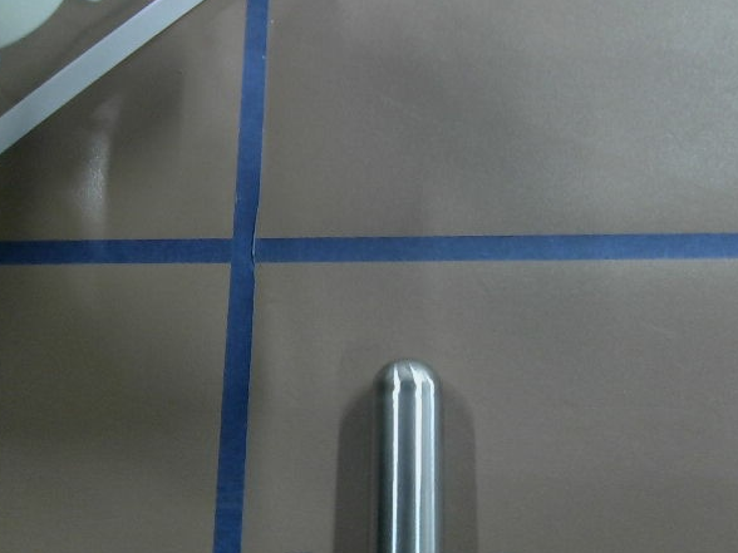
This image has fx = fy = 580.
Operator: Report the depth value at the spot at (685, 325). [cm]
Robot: 21.0 centimetres.
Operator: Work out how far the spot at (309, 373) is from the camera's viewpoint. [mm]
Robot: 213 millimetres.
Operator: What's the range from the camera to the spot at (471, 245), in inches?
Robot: 8.7 inches.
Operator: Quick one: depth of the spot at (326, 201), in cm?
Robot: 22.8 centimetres.
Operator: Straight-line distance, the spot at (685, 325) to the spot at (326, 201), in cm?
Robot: 13.9 centimetres.
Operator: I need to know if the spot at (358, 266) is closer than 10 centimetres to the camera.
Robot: No.
